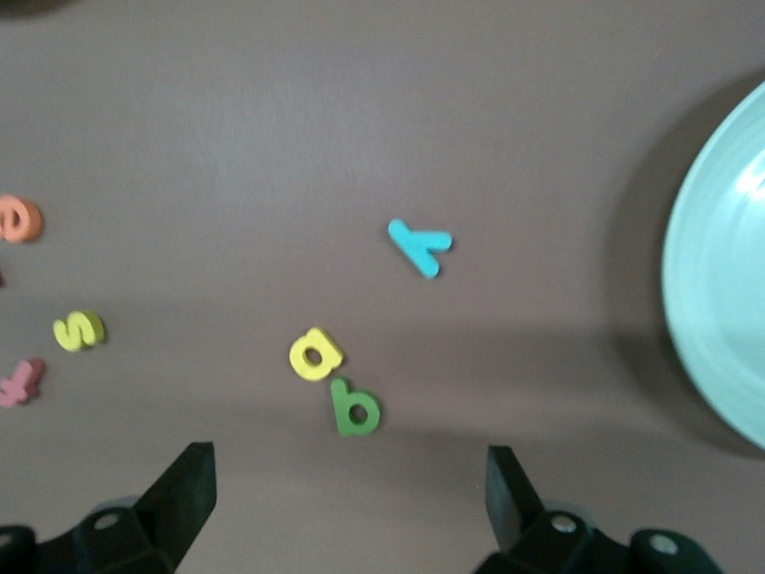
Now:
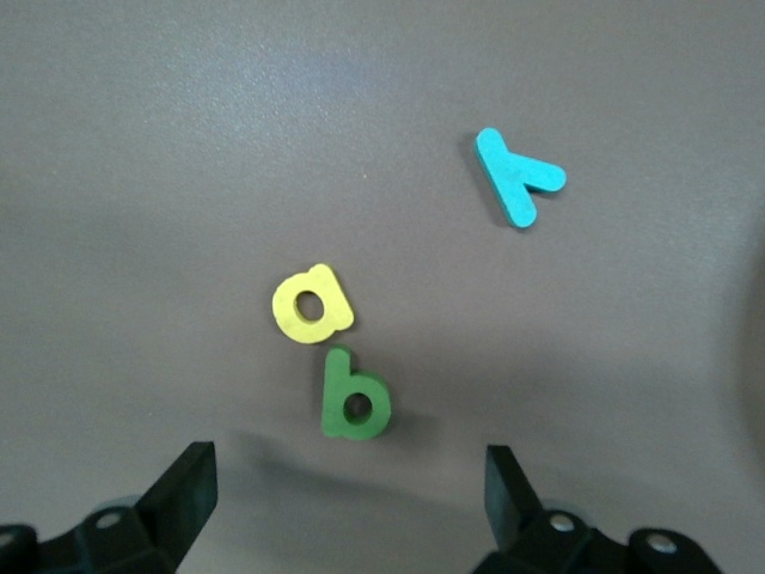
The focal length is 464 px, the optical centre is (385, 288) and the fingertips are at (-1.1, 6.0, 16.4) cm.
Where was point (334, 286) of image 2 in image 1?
[324, 340]
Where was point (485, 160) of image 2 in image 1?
[398, 240]
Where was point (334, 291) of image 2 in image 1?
[325, 343]
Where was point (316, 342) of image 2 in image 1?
[322, 378]
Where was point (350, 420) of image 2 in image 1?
[355, 423]
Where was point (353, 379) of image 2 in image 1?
[350, 396]
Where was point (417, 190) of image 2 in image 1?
[362, 267]
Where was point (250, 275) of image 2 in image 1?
[272, 343]
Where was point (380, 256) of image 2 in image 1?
[350, 313]
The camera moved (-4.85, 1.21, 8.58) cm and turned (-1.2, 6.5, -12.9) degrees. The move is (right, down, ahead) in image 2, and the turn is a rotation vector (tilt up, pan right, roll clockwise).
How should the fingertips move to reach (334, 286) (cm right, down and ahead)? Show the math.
In image 1: (324, 340)
Lens distortion: small
Corrected for the turn = (324, 340) rotated by (1.2, -6.5, 12.9) degrees = (261, 310)
Shift in x = 261 - 334 = -73 px
Pixels from centre = 261 - 385 = -124 px
Depth = (focal length · move right - pixels from centre · move ahead) / shift = (464 · (-4.85) - (-124) · 8.58) / (-73) = (-2250.4 - (-1063.92)) / (-73) = -1186.48 / (-73) = 16.3 cm
Right of the camera = (x - centre x) · depth / focal length = (334 - 385) · 16.3 / 464 = -1.8 cm
Down from the camera = (y - centre y) · depth / focal length = (286 - 288) · 16.3 / 464 = -0.1 cm
From the fingertips = (right, down, depth) - fingertips = (-1.8, -0.1, 16.3) - (-1.1, 6.0, 16.4) = (-0.7, -6.1, -0.1) cm
Would the fingertips close on that exact spot? no
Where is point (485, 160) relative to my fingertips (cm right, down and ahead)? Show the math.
In image 1: (398, 240)
Lens distortion: small
Corrected for the turn = (398, 240) rotated by (1.2, -6.5, 12.9) degrees = (357, 228)
Shift in x = 357 - 485 = -128 px
Pixels from centre = 357 - 385 = -28 px
Depth = (focal length · move right - pixels from centre · move ahead) / shift = (464 · (-4.85) - (-28) · 8.58) / (-128) = (-2250.4 - (-240.24)) / (-128) = -2010.16 / (-128) = 15.7 cm
Right of the camera = (x - centre x) · depth / focal length = (485 - 385) · 15.7 / 464 = 3.4 cm
Down from the camera = (y - centre y) · depth / focal length = (160 - 288) · 15.7 / 464 = -4.3 cm
From the fingertips = (right, down, depth) - fingertips = (3.4, -4.3, 15.7) - (-1.1, 6.0, 16.4) = (4.5, -10.3, -0.7) cm
Would the fingertips close on that exact spot? no
